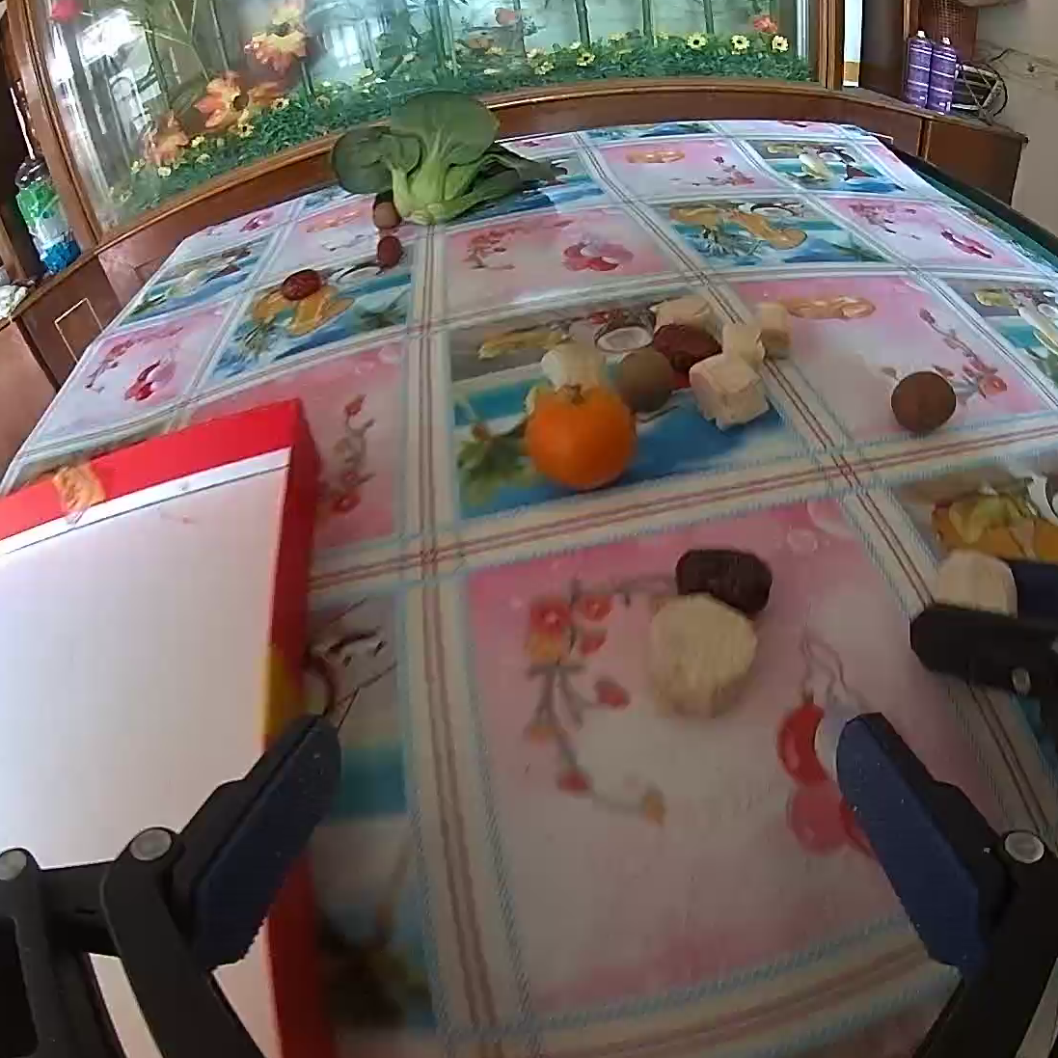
(1) Identify whichever of the leafy green vegetable at [439, 157] and the small orange at [579, 436] lies farther from the camera.
Solution: The leafy green vegetable
(2) How much is the distance from the leafy green vegetable at [439, 157] to the small orange at [579, 436]?
Solution: ~0.316 metres
(3) How wide is the small orange at [579, 436] from the gripper's point of view?
Solution: ~0.035 metres
(4) So how far away from us is the brown round fruit at [921, 401] in this picture?
Solution: ~0.193 metres
